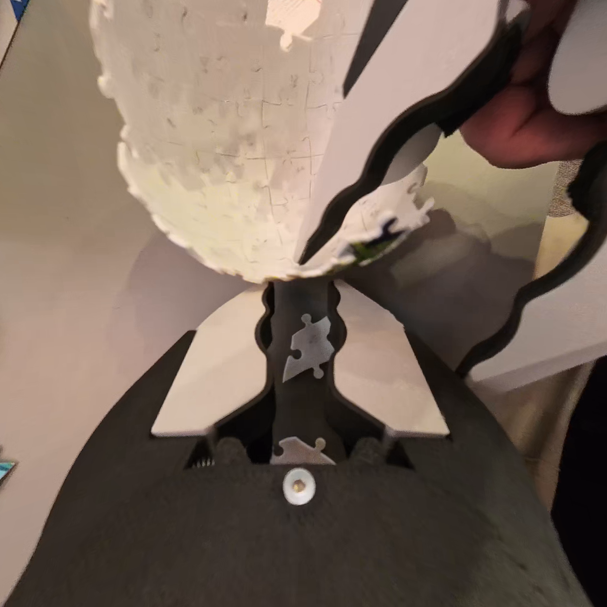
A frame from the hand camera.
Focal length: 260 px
[request] Of point <518, 400> and point <342, 252>, which has the smaller depth?
[reply] point <342, 252>
[request] How far away does point <604, 375> sit from the point where this was shot? In centimetres, please. Say it as you would aloud.
[reply] sixteen centimetres
[request] is point <296, 586> behind point <51, 464> depth-wise
(Y/N)
[reply] N
[request] Taking depth into account, what's the distance between point <518, 400> and point <604, 375>? In centimetres, please. Say it as you would aloud.
[reply] five centimetres
[request] camera to point <567, 483> distance pls
In centimetres, please. Say it as you would aloud.
[reply] fifteen centimetres
[request] camera to point <307, 194> distance pls
In centimetres, please. Say it as you would aloud.
[reply] sixteen centimetres
[request] how far is it point <296, 586> to point <307, 194>
In centimetres, please. Say it as you would aloud.
[reply] sixteen centimetres
